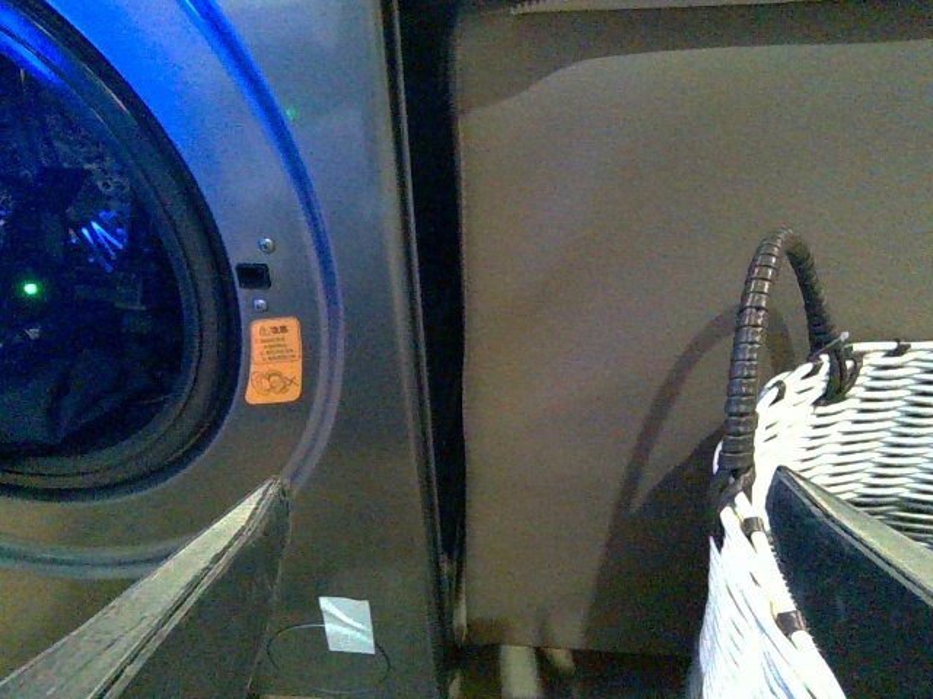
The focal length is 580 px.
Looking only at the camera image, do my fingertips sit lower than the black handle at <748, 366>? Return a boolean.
True.

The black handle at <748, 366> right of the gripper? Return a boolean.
True

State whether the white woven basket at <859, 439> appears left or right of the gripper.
That's right.

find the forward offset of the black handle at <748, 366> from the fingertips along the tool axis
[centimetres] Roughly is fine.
11cm more.

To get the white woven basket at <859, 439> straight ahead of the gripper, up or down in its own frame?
Go down.

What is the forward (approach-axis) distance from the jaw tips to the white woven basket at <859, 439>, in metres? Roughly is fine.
About 0.20m, forward only.

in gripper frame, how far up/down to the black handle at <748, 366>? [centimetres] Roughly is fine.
You'd move 4cm down.

